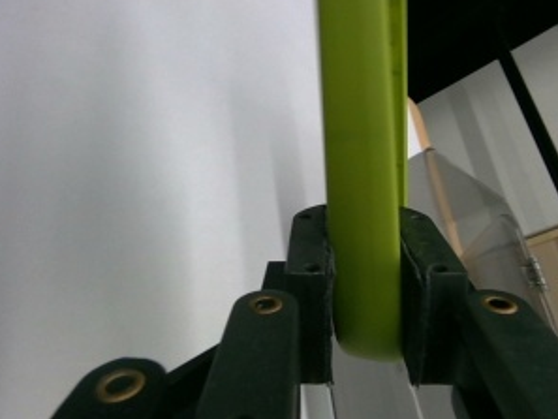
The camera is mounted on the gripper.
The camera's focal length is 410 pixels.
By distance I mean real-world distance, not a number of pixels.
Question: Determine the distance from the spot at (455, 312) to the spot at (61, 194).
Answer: 16.7cm.

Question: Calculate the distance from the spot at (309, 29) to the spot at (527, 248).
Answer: 30.2cm.

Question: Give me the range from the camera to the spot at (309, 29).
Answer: 42.8cm.

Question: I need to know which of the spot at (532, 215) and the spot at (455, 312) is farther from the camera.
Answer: The spot at (532, 215).

